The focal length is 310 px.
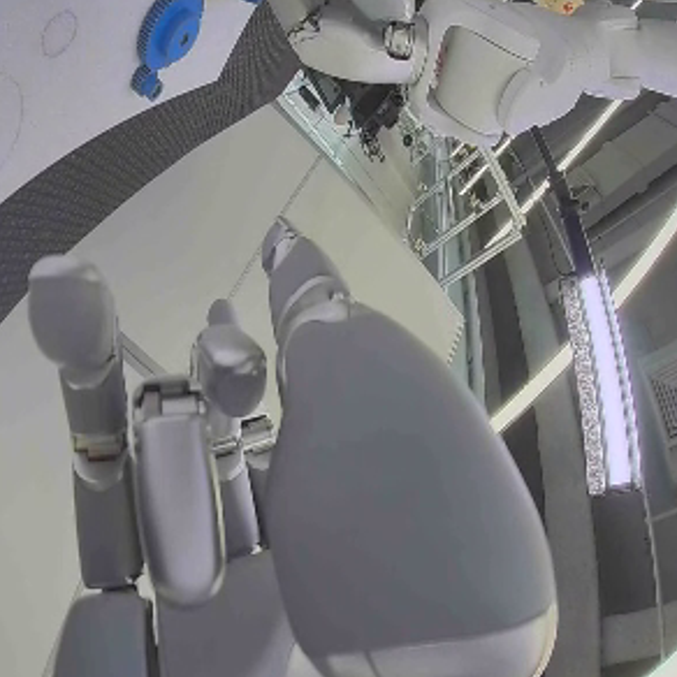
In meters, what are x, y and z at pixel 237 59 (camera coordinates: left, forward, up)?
(0.134, 0.362, 0.313)

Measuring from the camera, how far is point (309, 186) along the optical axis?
133.9 centimetres

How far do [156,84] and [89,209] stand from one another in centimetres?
15.7

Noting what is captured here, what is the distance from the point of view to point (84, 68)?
13.7 centimetres

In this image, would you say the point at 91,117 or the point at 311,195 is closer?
the point at 91,117

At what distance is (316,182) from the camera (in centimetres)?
135.7

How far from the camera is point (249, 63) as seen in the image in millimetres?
408

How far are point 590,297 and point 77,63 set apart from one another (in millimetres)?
859

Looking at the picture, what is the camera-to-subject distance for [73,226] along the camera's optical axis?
0.259 m

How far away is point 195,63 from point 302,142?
3.699ft

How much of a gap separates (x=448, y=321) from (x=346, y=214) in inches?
33.60

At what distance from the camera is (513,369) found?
2916 millimetres

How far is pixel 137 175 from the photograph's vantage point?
34.4cm

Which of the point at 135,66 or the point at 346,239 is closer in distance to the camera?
the point at 135,66

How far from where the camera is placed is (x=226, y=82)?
0.389 meters

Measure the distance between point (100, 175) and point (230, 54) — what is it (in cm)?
20.7

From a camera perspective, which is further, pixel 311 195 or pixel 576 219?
pixel 311 195

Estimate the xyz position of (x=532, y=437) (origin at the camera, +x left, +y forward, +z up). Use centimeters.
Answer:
(-188.8, 268.6, -73.9)

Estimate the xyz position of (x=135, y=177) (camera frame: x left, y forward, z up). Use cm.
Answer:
(26.2, 34.2, 17.4)

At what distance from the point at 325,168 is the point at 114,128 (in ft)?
4.079

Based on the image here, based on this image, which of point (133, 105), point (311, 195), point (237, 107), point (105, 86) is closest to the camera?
point (105, 86)

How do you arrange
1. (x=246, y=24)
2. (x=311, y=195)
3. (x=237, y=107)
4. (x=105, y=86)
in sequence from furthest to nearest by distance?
(x=311, y=195) → (x=237, y=107) → (x=246, y=24) → (x=105, y=86)

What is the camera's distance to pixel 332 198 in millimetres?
1404
